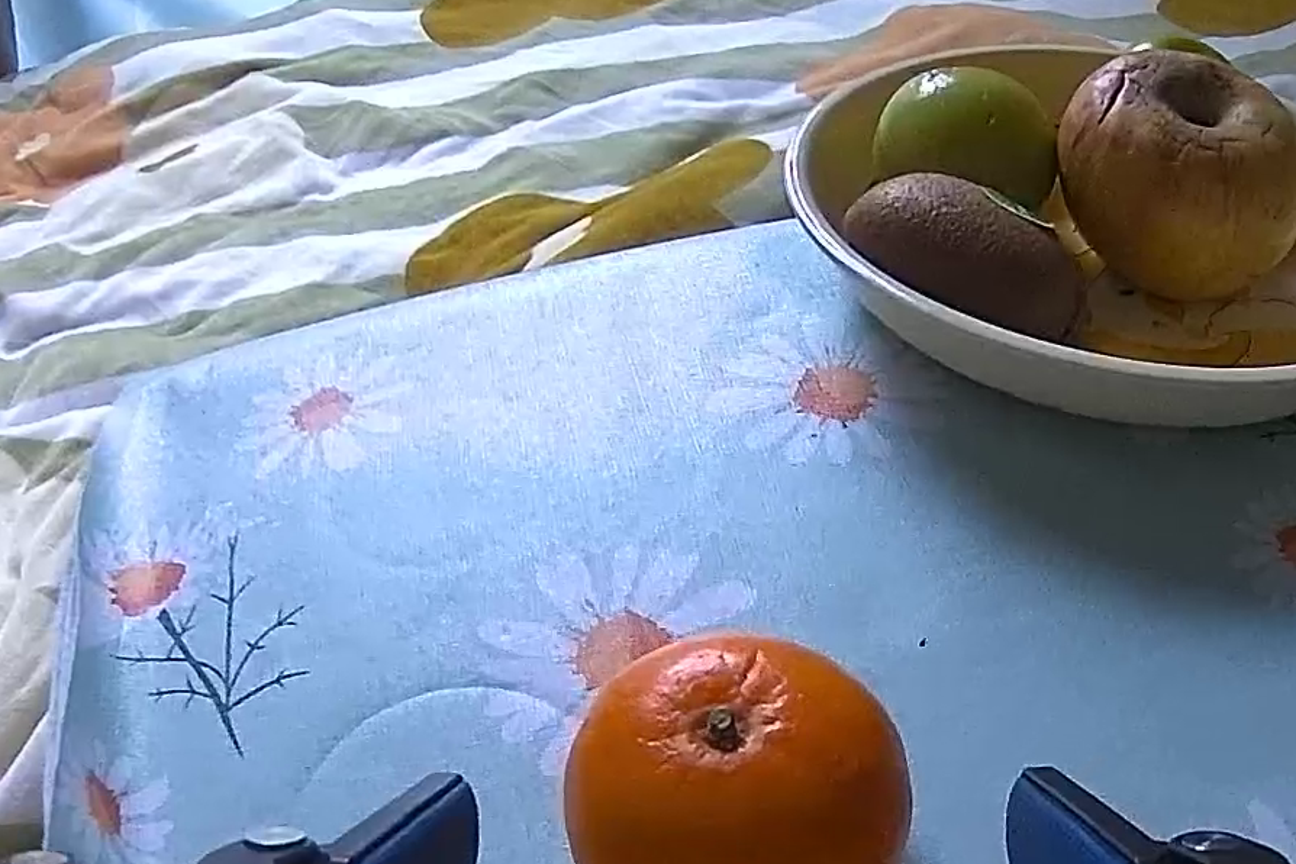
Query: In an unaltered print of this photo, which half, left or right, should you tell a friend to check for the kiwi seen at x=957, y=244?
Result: Right.
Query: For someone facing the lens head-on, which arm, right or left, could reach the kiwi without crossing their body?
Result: Left.
